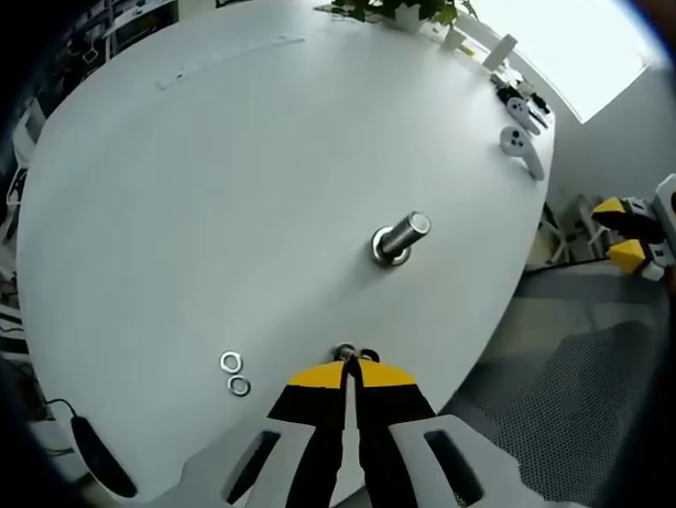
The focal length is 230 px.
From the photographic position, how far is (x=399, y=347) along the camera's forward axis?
0.190 metres

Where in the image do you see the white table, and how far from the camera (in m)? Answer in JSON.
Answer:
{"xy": [221, 176], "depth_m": 0.203}

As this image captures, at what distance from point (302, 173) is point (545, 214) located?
8.199 feet

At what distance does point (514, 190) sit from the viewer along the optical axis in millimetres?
306

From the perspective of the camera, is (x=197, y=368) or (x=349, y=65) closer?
(x=197, y=368)

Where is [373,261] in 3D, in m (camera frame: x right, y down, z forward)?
(0.032, 0.007, 0.209)

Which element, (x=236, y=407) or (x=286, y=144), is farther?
(x=286, y=144)

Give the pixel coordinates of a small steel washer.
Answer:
(344, 352)

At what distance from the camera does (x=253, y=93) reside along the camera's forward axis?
0.246 meters

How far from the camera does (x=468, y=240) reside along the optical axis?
24.3cm

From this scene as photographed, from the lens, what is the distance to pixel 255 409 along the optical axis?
15.1 centimetres

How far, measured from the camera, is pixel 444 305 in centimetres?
21.1

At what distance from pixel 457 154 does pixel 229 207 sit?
308 mm

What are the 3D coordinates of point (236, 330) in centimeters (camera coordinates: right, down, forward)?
(-8.3, 6.1, 16.8)

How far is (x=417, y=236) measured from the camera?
0.509 ft

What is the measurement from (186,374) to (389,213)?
0.797 feet

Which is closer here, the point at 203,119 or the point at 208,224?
the point at 208,224

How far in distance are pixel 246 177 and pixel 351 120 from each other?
151 mm

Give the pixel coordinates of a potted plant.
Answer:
[405, 4]

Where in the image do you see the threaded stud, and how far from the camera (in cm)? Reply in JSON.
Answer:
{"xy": [399, 238], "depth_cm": 16.9}

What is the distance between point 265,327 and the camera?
0.174 metres
